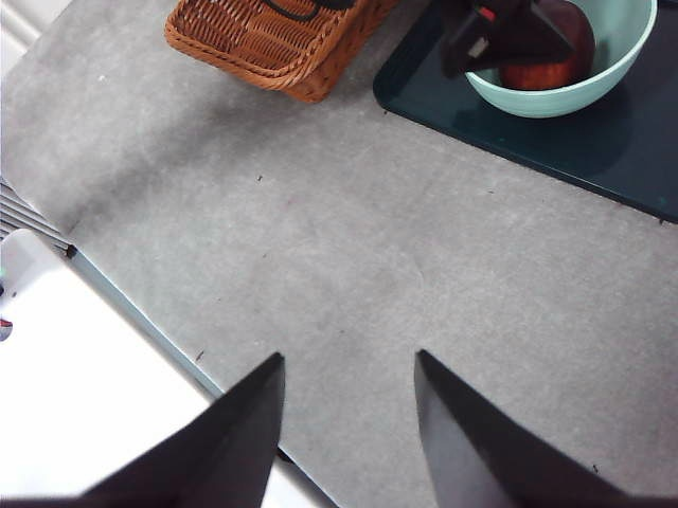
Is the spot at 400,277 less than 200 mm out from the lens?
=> No.
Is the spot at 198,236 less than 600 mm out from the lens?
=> Yes.
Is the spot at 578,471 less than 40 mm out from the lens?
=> No.
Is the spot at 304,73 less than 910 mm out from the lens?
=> Yes.
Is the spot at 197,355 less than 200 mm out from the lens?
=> No.
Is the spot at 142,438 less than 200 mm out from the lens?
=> No.
